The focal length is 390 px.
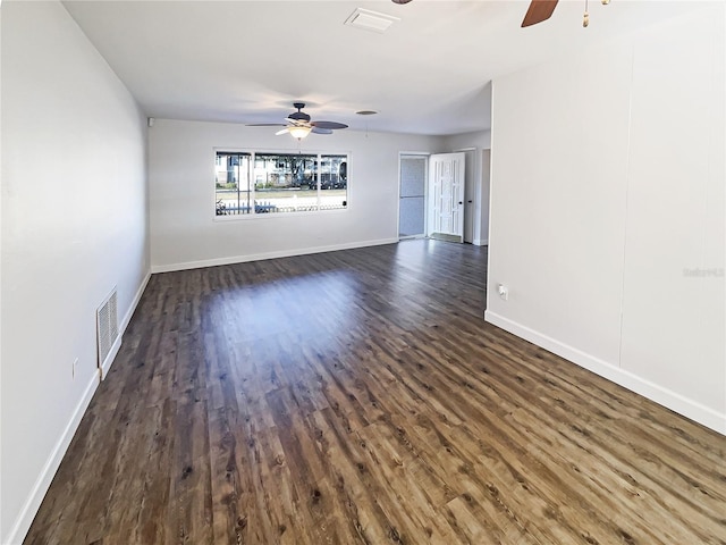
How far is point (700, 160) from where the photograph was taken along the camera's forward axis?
235 centimetres

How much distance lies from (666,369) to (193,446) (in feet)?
9.94

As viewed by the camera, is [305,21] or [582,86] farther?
[582,86]

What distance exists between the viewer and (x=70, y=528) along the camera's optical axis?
1680 millimetres

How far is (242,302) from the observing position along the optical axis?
16.2ft

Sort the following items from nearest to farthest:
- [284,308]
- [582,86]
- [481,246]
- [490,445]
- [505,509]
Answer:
[505,509]
[490,445]
[582,86]
[284,308]
[481,246]

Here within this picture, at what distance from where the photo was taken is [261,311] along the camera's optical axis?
15.0ft

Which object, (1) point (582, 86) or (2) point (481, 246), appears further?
(2) point (481, 246)

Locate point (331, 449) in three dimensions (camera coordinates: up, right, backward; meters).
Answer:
(-0.99, -0.18, -2.21)

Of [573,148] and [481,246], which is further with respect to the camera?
[481,246]

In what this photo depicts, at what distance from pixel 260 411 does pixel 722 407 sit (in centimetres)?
284

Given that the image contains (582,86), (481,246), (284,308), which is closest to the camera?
(582,86)

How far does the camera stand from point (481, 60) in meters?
3.23

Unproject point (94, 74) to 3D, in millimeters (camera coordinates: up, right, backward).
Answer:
(1514, -2052, -3004)

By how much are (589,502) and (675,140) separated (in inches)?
86.1

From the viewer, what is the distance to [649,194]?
2.62 metres

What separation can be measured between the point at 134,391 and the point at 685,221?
12.7 feet

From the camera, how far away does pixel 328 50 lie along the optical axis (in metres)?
3.05

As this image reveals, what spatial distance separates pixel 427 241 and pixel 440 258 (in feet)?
6.40

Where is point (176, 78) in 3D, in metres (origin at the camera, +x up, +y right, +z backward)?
(1.92, -1.85, -3.89)

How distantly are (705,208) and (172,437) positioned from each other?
11.3ft

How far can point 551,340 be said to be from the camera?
11.2ft

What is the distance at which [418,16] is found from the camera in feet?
7.94
